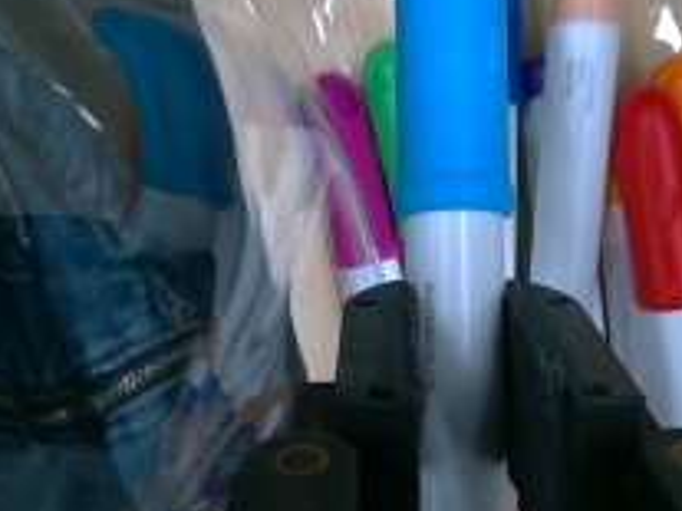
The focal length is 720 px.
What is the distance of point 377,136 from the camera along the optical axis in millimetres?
175

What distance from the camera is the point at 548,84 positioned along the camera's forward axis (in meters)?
0.159

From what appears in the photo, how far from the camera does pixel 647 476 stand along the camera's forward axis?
6.7cm

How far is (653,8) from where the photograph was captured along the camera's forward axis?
0.168 m

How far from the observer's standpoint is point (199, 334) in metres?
0.234

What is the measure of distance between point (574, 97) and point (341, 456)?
0.113m

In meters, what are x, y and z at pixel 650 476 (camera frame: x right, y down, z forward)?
(0.030, 0.021, 0.066)

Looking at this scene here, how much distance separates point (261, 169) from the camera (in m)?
0.195

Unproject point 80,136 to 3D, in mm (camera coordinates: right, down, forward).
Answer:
(-88, -40, 254)

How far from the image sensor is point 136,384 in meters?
0.233

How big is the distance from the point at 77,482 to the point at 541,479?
188mm

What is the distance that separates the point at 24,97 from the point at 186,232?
7.7 cm

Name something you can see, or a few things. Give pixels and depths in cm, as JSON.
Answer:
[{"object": "blue-capped marker", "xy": [456, 77], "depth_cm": 10.8}]

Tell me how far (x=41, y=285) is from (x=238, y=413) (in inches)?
3.00

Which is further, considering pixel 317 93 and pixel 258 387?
pixel 258 387

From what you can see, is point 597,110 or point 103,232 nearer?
point 597,110

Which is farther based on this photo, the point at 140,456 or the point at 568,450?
the point at 140,456

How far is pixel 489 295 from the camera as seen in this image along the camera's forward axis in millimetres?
105
